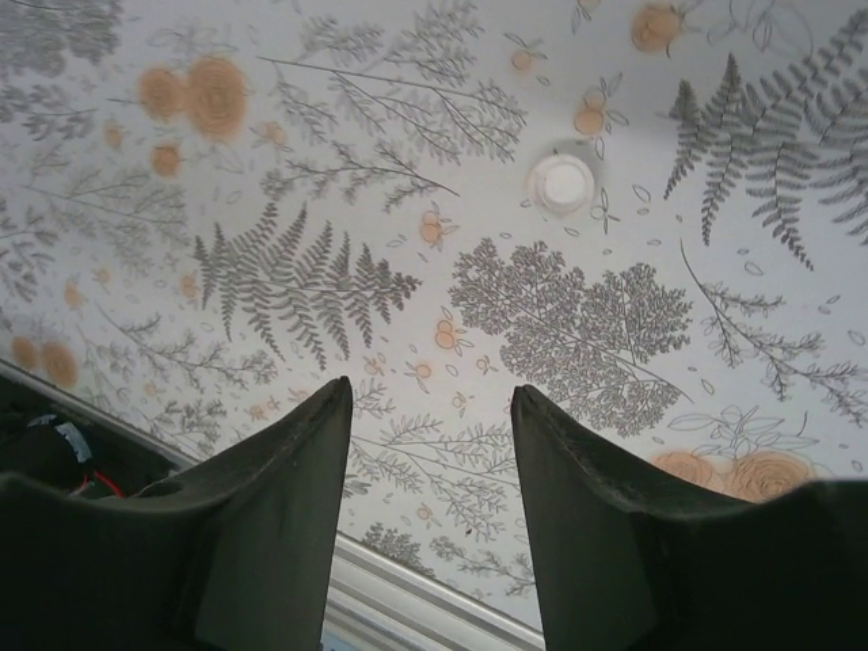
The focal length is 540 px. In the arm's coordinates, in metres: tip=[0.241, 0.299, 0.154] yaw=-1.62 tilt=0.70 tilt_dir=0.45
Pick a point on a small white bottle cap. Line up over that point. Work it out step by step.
Small white bottle cap: at (562, 179)
Where the gripper would land: (536, 294)
Offset right in the picture ≈ 0.010 m
Offset up in the picture ≈ 0.058 m
Picture right, in the arm's axes = (cos(yaw), sin(yaw)) = (cos(-1.62), sin(-1.62)) = (-0.049, -0.999)
Picture up, in the arm's axes = (-sin(yaw), cos(yaw)) = (0.999, -0.049)
Move = offset right * picture right + offset up * picture up = 0.010 * (-0.049, -0.999) + 0.058 * (0.999, -0.049) = (0.057, -0.013) m
New position = tip + move = (0.241, 0.299) + (0.057, -0.013) = (0.298, 0.286) m
Distance to move = sqrt(0.057^2 + (-0.013)^2) = 0.058 m
Lined up before moving (within 0.02 m)? 0.058 >= 0.02, so no
